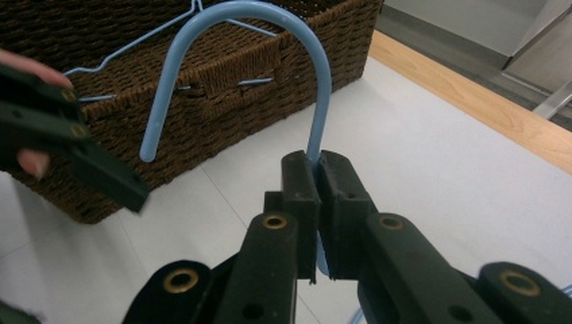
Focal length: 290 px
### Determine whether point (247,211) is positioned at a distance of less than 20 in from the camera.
Yes

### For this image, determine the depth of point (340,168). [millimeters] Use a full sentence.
The z-distance from the camera to point (340,168) is 96 mm.

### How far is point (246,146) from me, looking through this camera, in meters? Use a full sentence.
The distance from the camera to point (246,146) is 0.330 m.

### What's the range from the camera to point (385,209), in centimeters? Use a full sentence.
The distance between the lens and point (385,209) is 28.1 cm.

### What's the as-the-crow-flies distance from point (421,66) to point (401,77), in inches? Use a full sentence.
The segment joining point (421,66) and point (401,77) has a length of 3.0 in.

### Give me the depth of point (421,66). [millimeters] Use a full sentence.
Seen from the camera, point (421,66) lies at a depth of 451 mm.

